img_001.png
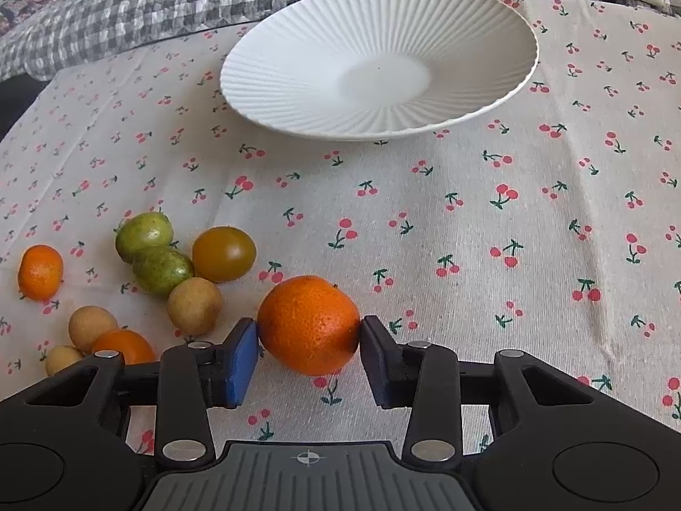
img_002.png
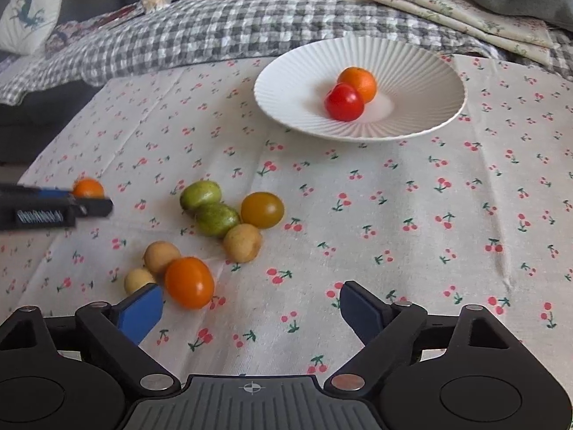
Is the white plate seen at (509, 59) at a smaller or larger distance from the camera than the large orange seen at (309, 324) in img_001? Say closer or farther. farther
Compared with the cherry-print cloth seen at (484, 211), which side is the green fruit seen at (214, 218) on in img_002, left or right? left
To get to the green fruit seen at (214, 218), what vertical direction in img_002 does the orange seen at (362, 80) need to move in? down
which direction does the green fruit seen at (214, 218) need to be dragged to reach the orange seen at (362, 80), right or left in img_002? right
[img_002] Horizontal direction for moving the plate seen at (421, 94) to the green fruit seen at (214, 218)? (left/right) left
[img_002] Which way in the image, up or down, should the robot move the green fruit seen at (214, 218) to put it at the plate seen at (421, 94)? up
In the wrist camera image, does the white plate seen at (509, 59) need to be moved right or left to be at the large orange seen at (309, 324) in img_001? left
